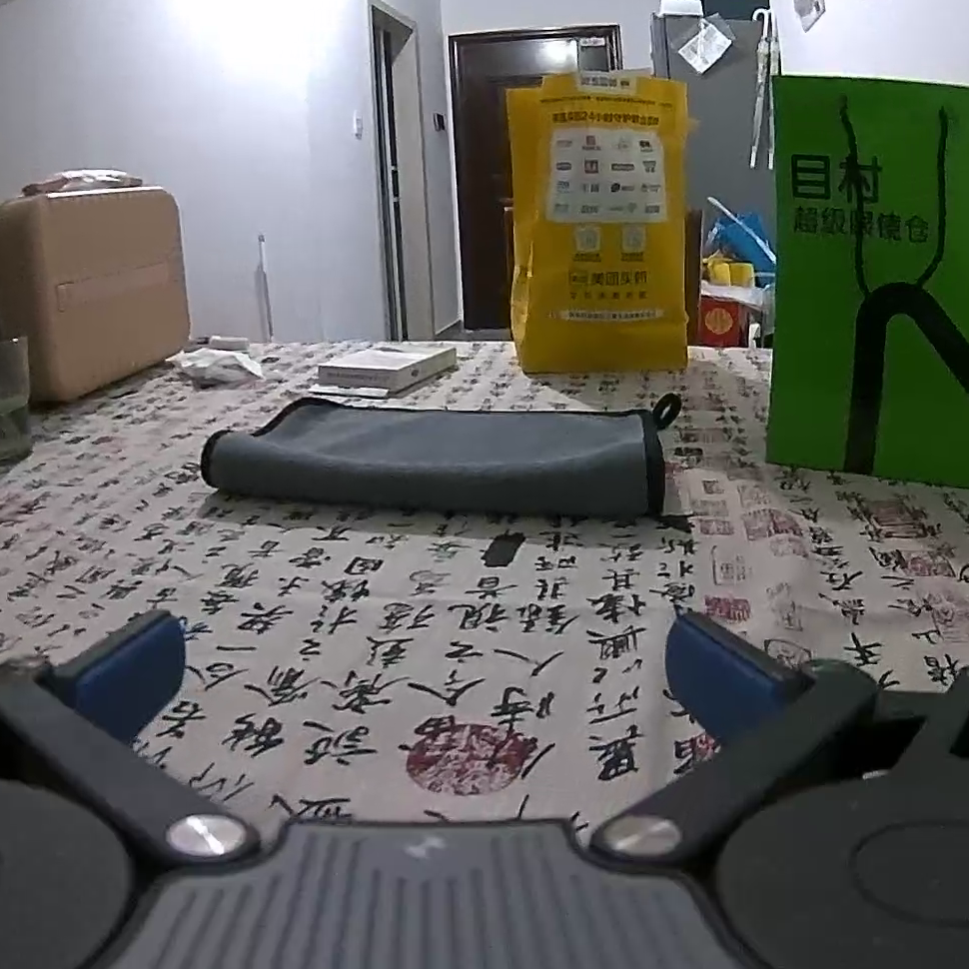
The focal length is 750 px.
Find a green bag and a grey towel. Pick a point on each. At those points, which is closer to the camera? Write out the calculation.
Green bag: pixel (894, 184), depth ~ 38.7 cm
Grey towel: pixel (511, 464), depth ~ 43.2 cm
Depths: 38.7 < 43.2
Answer: green bag
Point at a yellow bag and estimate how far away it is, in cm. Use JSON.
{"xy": [594, 144], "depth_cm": 65.5}
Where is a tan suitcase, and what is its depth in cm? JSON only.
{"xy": [84, 274], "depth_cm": 73.6}
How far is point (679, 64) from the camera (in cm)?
282.1
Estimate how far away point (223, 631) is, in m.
0.323
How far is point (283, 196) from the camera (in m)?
3.033
